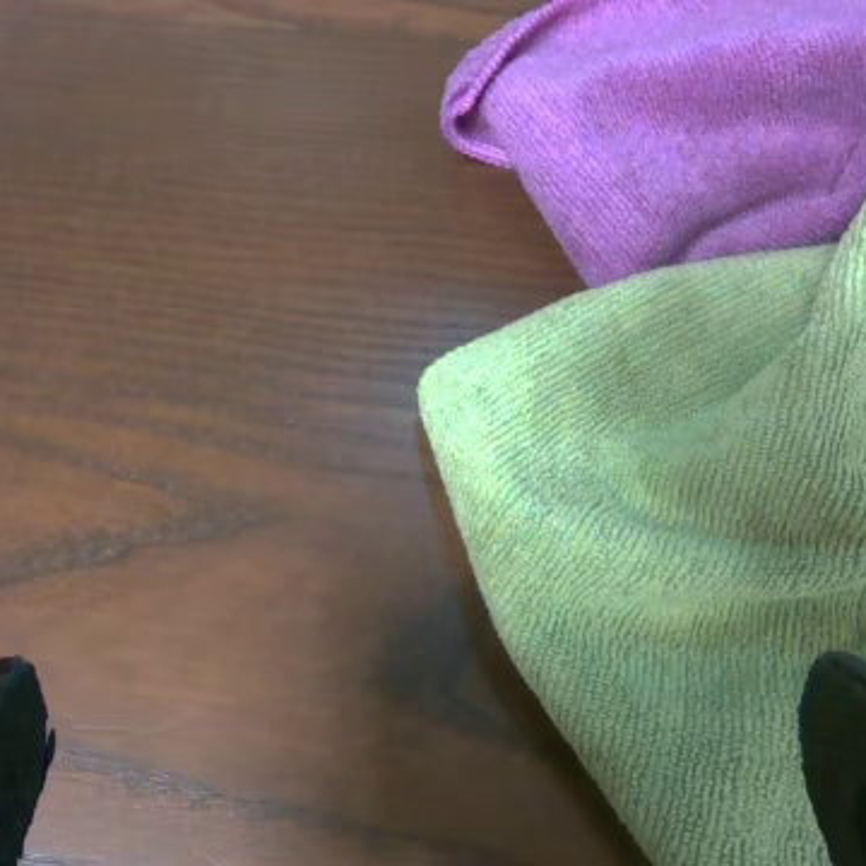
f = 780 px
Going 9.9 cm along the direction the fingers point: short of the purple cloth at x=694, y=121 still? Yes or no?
yes
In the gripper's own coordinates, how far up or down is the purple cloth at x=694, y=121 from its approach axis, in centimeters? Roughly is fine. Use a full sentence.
The tool-frame vertical offset from the gripper line to the purple cloth at x=694, y=121 comes out to 6 cm up.
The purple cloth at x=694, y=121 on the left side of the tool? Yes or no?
no
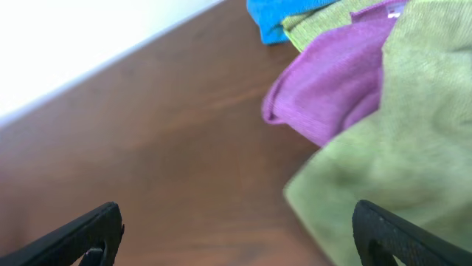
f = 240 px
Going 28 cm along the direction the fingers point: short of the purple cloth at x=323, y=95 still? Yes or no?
no
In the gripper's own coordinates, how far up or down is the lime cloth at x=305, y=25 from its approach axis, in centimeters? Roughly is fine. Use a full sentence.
The tool-frame vertical offset from the gripper line to the lime cloth at x=305, y=25 comes out to 7 cm up.
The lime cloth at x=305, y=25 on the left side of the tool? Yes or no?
no
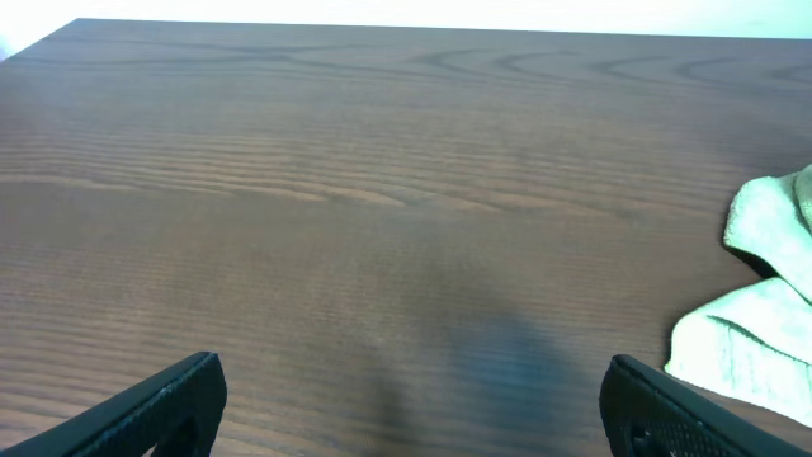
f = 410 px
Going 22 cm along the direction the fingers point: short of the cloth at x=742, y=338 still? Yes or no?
no
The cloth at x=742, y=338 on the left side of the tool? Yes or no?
no
